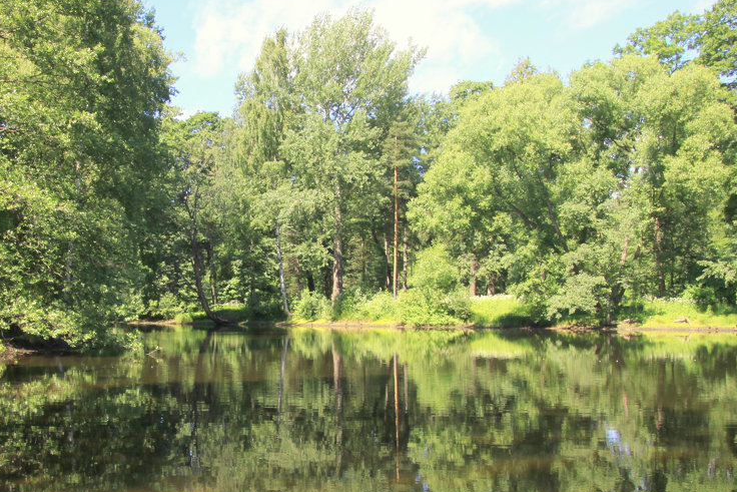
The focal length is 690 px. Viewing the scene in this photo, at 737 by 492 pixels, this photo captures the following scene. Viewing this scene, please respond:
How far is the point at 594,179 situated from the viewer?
40491mm

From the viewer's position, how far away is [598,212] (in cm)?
4123

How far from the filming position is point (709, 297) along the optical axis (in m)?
40.1

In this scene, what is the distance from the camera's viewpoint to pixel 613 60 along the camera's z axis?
4354 cm

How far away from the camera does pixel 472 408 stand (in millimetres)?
14662

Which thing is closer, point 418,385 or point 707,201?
point 418,385

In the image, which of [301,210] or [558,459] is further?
[301,210]

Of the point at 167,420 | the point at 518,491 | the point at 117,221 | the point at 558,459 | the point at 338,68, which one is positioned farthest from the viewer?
the point at 338,68

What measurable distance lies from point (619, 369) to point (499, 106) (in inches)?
1013

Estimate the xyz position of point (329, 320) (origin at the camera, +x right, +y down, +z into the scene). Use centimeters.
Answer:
(-272, 509, 4746)

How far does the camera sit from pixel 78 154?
21062 millimetres

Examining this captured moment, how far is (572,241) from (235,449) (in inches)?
1356

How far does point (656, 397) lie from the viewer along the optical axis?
16.2 m

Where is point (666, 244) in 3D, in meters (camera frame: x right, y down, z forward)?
(17.40, -0.02, 43.60)

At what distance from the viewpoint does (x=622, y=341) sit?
33.7 metres

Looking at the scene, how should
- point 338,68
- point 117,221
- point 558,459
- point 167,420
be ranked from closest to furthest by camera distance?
point 558,459 < point 167,420 < point 117,221 < point 338,68

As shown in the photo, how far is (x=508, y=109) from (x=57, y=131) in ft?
98.9

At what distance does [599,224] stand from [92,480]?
36622mm

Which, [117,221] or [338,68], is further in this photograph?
[338,68]

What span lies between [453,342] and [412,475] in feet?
80.8

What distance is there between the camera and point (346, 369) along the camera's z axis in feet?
72.2

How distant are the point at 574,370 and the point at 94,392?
1396 centimetres

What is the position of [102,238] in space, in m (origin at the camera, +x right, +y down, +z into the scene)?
(-8.36, -0.23, 20.96)
